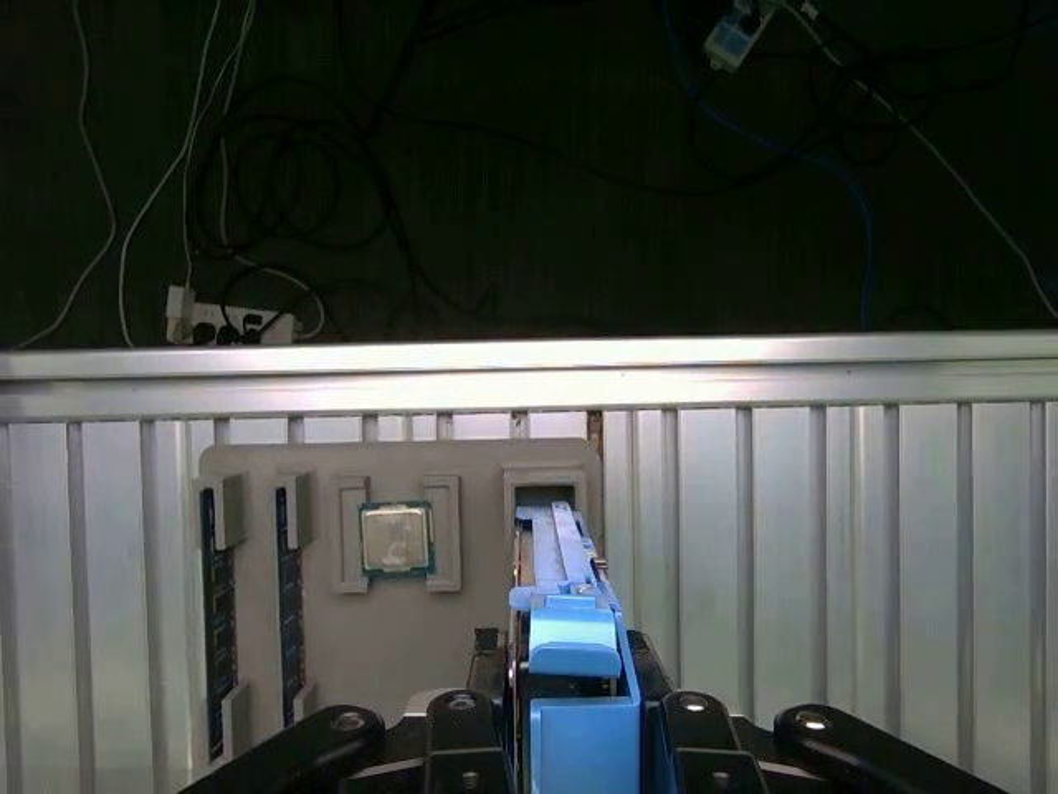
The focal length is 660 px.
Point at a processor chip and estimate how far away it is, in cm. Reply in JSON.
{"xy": [397, 538], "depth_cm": 32.7}
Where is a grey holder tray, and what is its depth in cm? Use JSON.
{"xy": [405, 637], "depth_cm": 33.8}
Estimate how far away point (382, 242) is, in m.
1.163
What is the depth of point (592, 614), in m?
0.133
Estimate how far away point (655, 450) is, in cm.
34.6
